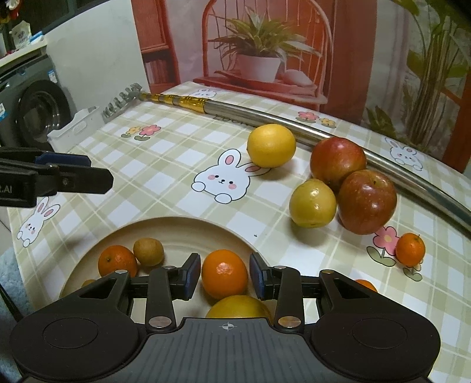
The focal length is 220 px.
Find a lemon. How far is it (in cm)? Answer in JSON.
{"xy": [271, 145], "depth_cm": 24.5}
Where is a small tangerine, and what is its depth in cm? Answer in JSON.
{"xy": [409, 249], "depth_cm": 15.5}
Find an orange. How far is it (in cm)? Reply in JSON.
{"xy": [225, 272], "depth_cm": 13.7}
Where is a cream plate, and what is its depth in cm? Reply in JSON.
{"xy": [176, 224], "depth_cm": 20.1}
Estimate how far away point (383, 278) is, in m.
0.164
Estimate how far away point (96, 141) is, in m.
0.387
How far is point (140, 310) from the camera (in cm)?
16.2
